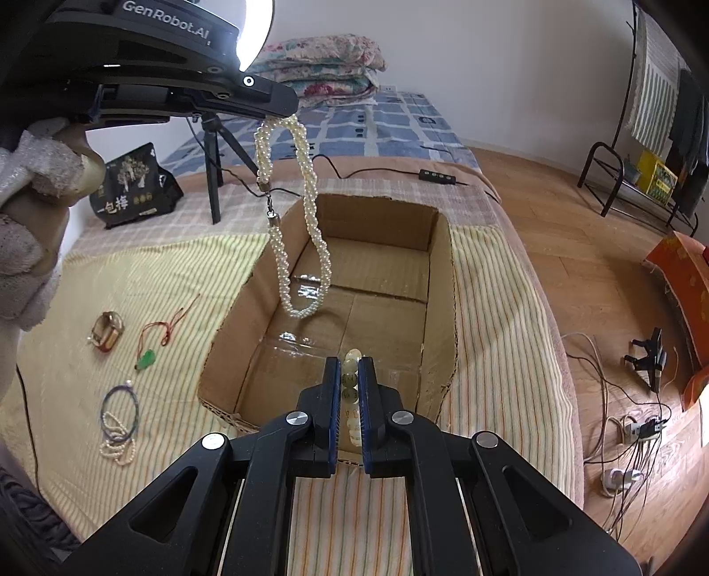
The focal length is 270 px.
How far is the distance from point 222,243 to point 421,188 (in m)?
0.328

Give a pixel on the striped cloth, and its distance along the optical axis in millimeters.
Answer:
(155, 275), 326 millimeters

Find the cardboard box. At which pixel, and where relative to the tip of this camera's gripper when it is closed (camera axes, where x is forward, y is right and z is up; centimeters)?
[443,283], offset (11.1, 8.5, 4.7)

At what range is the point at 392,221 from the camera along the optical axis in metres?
0.307

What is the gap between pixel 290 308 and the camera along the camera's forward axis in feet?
0.837

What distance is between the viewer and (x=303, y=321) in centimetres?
26.7

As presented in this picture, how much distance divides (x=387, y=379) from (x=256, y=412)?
0.118 meters

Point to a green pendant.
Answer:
(148, 354)

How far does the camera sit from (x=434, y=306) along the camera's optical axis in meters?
0.249

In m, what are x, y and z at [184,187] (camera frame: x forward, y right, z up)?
(0.498, -0.371, 0.242)

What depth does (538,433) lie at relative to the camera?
18.4cm

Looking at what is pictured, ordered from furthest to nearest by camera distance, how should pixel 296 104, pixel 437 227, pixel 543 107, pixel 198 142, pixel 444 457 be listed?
pixel 543 107 > pixel 198 142 > pixel 437 227 > pixel 296 104 > pixel 444 457

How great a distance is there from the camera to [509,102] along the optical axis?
42.73 inches

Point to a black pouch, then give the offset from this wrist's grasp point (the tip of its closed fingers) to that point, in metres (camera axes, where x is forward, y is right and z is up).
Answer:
[132,186], offset (0.257, -0.434, 0.253)

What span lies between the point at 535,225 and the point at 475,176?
64.9 cm

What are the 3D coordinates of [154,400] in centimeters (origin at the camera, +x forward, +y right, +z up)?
(21.7, -20.4, -11.1)

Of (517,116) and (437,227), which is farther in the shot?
(517,116)

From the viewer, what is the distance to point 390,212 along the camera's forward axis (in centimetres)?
29.9

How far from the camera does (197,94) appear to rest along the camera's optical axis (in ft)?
0.304

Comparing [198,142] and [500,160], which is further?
[500,160]

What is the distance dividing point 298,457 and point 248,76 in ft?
0.482

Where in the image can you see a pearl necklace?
[306, 231]
